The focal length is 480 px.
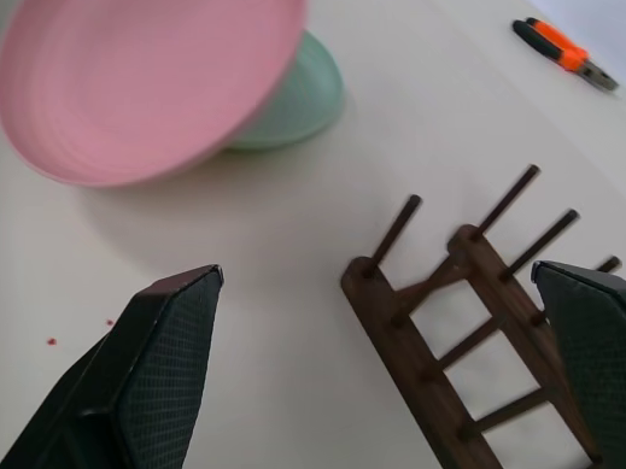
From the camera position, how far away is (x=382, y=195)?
0.371 metres

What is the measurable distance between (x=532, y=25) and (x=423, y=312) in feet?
1.561

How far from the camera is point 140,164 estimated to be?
26.5cm

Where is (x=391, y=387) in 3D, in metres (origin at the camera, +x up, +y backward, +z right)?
(-0.092, -0.282, 0.047)

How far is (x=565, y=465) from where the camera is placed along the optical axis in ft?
0.908

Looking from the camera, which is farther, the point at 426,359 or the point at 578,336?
the point at 426,359

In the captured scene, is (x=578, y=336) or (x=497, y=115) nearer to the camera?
(x=578, y=336)

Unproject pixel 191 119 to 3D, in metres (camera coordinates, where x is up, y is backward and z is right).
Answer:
(0.063, -0.266, -0.067)

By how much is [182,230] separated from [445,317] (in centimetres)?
18.4

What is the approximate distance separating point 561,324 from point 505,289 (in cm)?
24.9

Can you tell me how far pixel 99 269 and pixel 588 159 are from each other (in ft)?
1.510

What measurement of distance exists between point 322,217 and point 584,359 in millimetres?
266

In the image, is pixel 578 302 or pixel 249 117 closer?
pixel 578 302

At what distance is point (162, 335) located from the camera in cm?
7.2

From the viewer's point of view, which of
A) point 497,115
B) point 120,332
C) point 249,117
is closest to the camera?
point 120,332

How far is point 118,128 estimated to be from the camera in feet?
0.912

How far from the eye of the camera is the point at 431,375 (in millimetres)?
270

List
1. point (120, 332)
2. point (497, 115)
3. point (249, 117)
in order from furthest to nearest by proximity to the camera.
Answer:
point (497, 115), point (249, 117), point (120, 332)

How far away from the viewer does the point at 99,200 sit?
0.312 metres

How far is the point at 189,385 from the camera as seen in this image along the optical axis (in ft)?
0.276

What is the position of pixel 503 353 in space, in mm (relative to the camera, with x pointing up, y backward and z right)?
(-81, -315, 128)

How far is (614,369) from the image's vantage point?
7.4 cm

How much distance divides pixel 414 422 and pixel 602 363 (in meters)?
0.214
